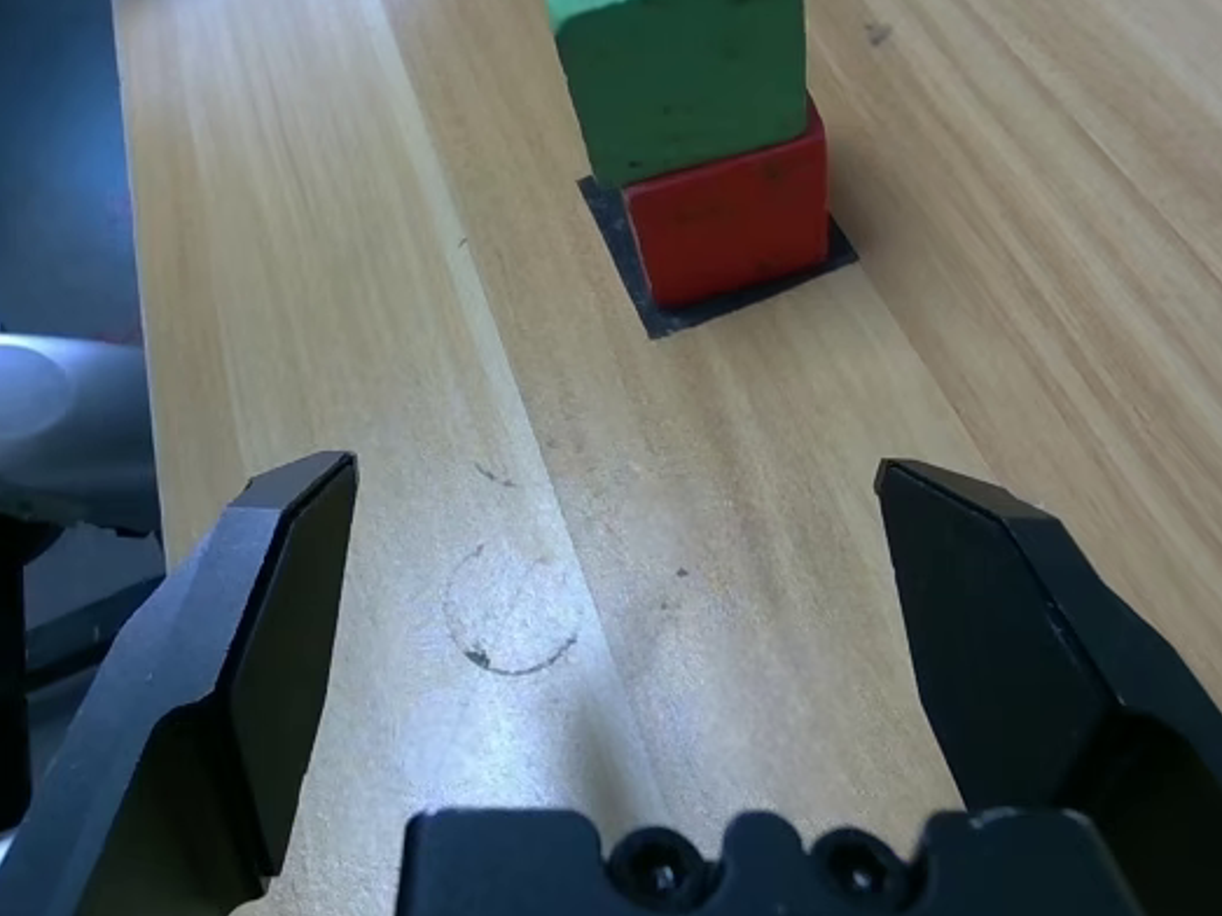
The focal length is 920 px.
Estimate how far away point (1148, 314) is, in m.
0.174
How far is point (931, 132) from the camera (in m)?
0.209
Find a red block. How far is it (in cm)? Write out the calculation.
Location: (732, 223)
Edges: (639, 243), (825, 181)
Apparent span = √((825 − 639)² + (243 − 181)²) = 196 px
Physical span ≈ 3.7 cm
Distance = focal length × physical span / apparent span = 920 × 3.7 / 196 = 17.4 cm
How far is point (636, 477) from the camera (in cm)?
18.7
